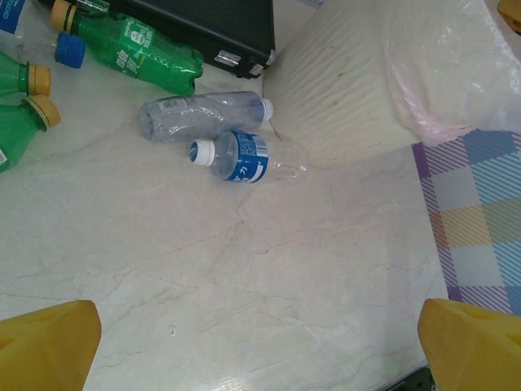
Question: Looking from the bottom of the picture upward, is the green bottle at (122,42) seen earlier than the white-capped bottle at (245,158)?
Answer: no

Question: If this photo were rotated a full 360 degrees, would the green bottle at (122,42) end up to the left or right of the white-capped bottle at (245,158)?
Answer: left

Question: If you convert top-origin pixel y to y-up coordinates using y' = height - y, which has the larger y', the green bottle at (122,42) or the white-capped bottle at (245,158)?
Answer: the green bottle

Question: To avoid crossing, the arm entering from the image's left edge should take which object, the white-capped bottle at (245,158) or the green bottle at (122,42)?
Answer: the green bottle

